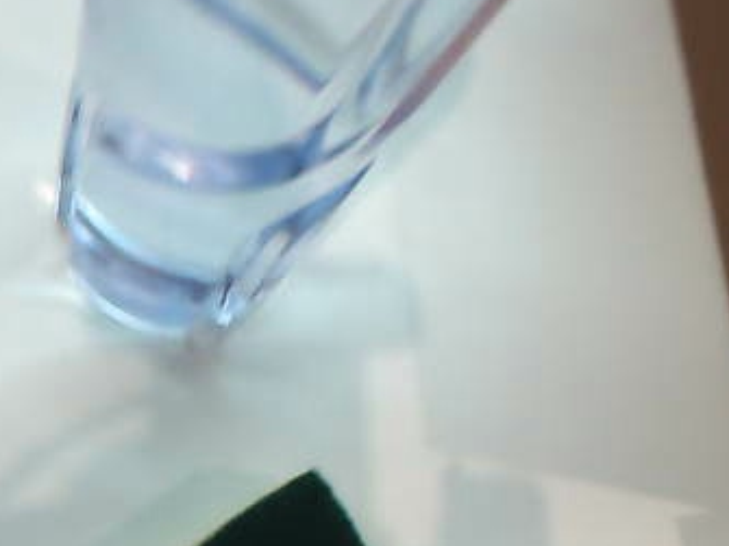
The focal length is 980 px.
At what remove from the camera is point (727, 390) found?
333mm

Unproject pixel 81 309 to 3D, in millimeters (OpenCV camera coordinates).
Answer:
(-75, 10, 274)

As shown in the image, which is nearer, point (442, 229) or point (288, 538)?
point (288, 538)

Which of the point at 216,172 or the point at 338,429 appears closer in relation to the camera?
the point at 216,172

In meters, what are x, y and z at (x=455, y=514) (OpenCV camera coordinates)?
(0.027, 0.072, 0.289)

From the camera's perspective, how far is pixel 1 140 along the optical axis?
0.28 m

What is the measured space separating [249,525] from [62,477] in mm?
53

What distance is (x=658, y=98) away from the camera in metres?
0.36

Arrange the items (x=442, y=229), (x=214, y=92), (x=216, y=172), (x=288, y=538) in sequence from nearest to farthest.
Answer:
(x=214, y=92)
(x=216, y=172)
(x=288, y=538)
(x=442, y=229)

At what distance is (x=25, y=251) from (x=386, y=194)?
0.349 feet

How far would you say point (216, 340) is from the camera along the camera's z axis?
11.14 inches

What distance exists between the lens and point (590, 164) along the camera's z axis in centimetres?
34.3

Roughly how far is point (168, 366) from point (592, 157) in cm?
16.4

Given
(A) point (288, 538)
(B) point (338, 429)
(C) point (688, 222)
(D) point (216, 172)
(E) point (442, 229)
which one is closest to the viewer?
(D) point (216, 172)

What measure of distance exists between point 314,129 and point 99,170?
0.189ft

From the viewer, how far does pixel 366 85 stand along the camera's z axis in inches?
6.19

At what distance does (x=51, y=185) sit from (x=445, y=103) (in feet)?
0.41

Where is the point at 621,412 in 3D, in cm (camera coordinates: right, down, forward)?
(8.5, 4.6, 31.7)

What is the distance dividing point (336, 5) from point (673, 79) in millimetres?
262

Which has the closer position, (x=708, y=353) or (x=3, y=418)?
(x=3, y=418)

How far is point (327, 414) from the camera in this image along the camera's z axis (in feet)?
0.94

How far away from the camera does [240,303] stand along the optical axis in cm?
28.4

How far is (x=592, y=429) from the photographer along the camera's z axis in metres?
0.31
